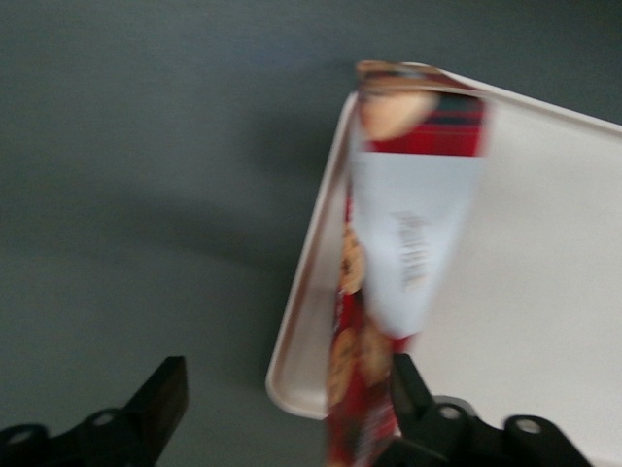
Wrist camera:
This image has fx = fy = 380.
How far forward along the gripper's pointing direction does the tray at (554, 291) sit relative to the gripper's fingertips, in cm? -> about 9 cm
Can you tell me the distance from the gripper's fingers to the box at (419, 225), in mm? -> about 81 mm
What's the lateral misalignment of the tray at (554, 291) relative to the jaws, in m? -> 0.18 m right
